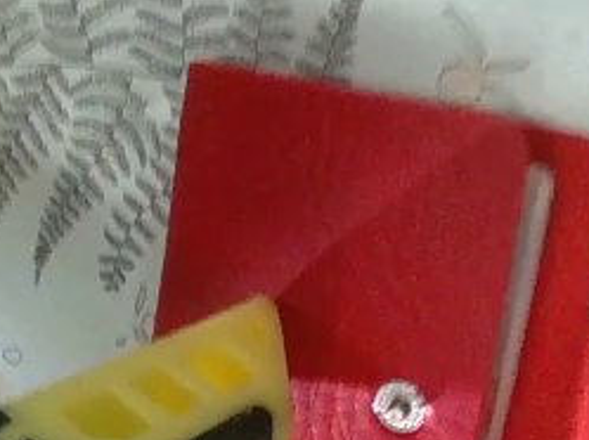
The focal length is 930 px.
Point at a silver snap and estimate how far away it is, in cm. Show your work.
Location: (400, 405)
Endpoints: (380, 387), (420, 428)
Span in pixels = sqrt((420 - 380)^2 + (428 - 387)^2) = 57 px
Physical span: about 1.0 cm
Depth = focal length * physical span / span in pixels = 930 * 1.0 / 57 = 16.3 cm
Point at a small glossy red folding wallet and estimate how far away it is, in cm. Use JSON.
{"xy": [405, 230], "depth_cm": 16.3}
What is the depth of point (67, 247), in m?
0.215
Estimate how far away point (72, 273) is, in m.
0.215
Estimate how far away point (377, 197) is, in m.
0.165
